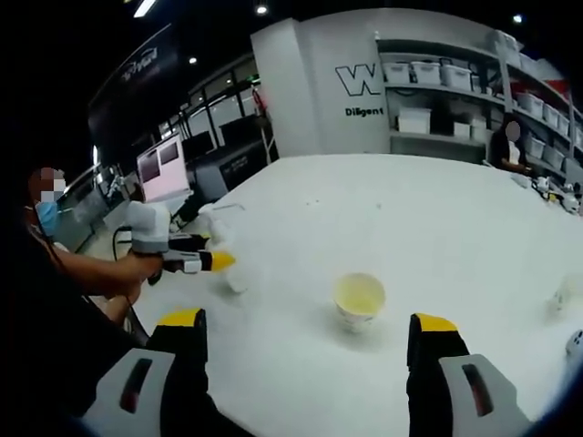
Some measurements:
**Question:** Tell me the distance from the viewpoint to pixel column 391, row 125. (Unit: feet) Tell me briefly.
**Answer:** I'd estimate 7.0 feet.

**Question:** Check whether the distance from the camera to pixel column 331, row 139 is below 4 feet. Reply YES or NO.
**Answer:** NO

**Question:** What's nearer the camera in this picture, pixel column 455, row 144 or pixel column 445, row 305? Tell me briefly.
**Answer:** Pixel column 445, row 305, I think.

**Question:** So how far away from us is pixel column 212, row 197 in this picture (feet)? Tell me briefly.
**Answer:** About 8.0 feet.

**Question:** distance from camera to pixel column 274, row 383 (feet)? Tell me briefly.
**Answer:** About 0.7 feet.

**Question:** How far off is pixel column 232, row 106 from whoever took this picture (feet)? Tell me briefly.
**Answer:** I'd say 10.3 feet.

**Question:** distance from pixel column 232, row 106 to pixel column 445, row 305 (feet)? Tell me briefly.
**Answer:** roughly 13.6 feet

